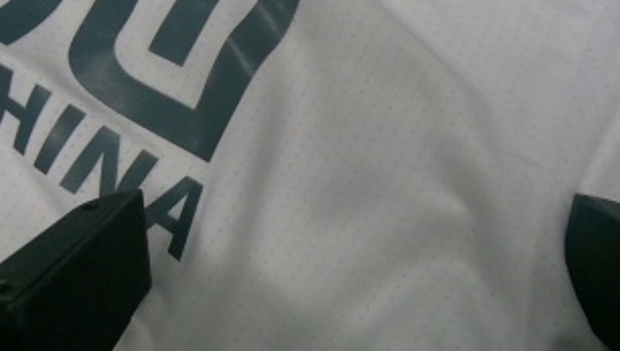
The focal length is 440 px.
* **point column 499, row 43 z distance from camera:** 12.6cm
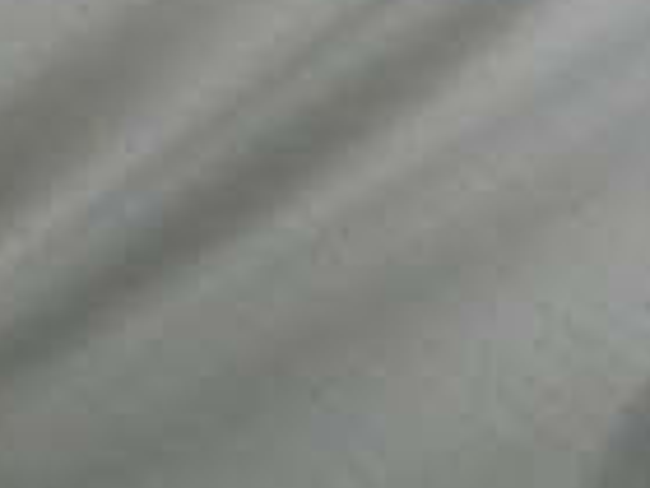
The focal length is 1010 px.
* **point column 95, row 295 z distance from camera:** 10.6cm
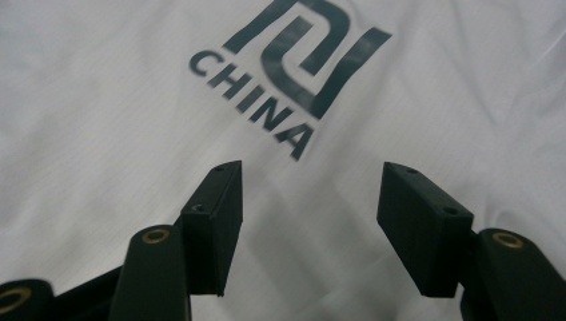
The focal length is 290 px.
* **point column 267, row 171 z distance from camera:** 14.5cm
